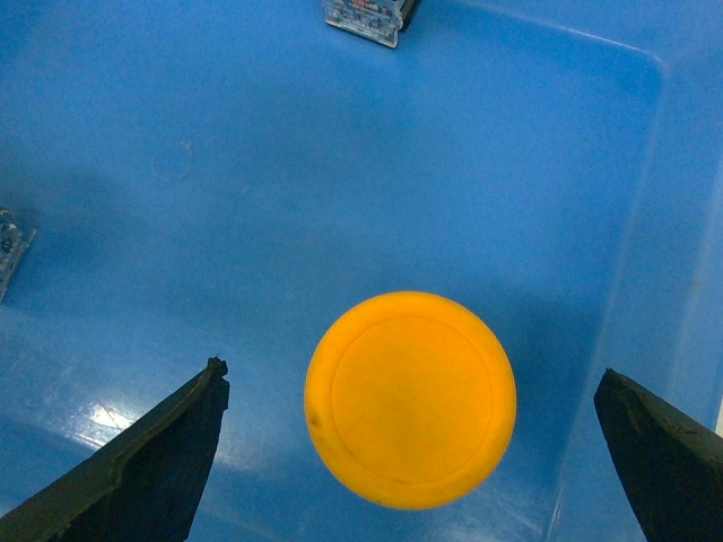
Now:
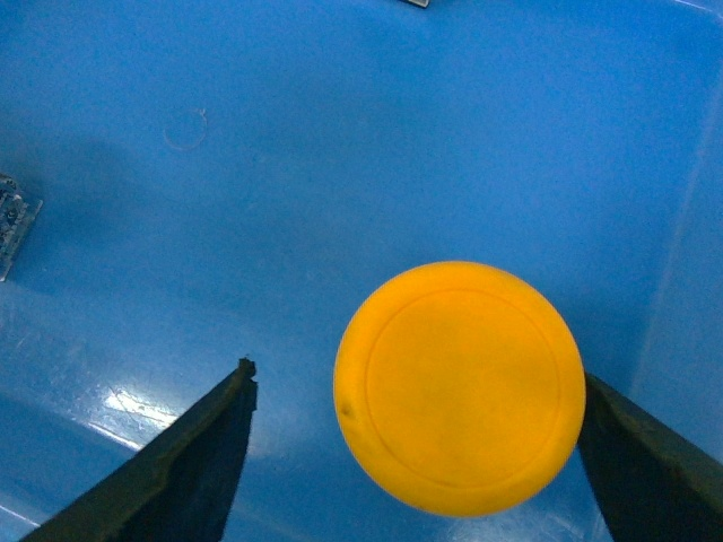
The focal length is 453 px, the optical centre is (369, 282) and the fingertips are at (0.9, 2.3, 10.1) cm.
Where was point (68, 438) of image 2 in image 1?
[61, 454]
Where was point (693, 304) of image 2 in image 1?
[638, 307]
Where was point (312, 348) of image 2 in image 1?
[292, 365]
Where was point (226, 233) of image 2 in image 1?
[211, 258]
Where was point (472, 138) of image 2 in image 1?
[443, 163]
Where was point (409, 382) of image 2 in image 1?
[367, 396]
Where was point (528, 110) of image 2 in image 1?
[492, 136]
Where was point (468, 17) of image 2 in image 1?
[433, 57]
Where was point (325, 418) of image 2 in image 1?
[304, 429]
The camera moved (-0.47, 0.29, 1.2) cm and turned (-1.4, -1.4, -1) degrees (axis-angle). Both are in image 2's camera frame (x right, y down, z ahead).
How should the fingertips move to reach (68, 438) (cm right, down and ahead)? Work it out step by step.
Same point in image 1: (61, 454)
Lens distortion: small
Without the rotation = (61, 454) rotated by (1.4, 1.4, 1) degrees = (77, 434)
Disparity in x = 77 - 68 = 9 px, too small to triangulate
Depth by eye ~ 14.1 cm
Right of the camera = (x - centre x) * depth / focal length = (68 - 369) * 14.1 / 453 = -9.4 cm
Down from the camera = (y - centre y) * depth / focal length = (438 - 282) * 14.1 / 453 = 4.9 cm
Offset = (right, down, depth) - fingertips = (-9.4, 4.9, 14.1) - (0.9, 2.3, 10.1) = (-10.3, 2.6, 4.0) cm
Would the fingertips close on that exact spot? no
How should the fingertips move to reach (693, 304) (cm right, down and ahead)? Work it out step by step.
Same point in image 1: (638, 307)
Lens distortion: small
Without the rotation = (638, 307) rotated by (1.4, 1.4, 1) degrees = (652, 301)
Disparity in x = 652 - 693 = -41 px
Pixels from centre = 652 - 369 = 283 px
Depth = (focal length * move right - pixels from centre * move ahead) / disparity = (453 * (-0.47) - 283 * 1.2) / (-41) = (-212.91 - 339.6) / (-41) = -552.51 / (-41) = 13.5 cm
Right of the camera ~ 9.8 cm
Down from the camera ~ 0.7 cm
Offset = (right, down, depth) - fingertips = (9.8, 0.7, 13.5) - (0.9, 2.3, 10.1) = (8.9, -1.6, 3.4) cm
Would the fingertips close on that exact spot? no
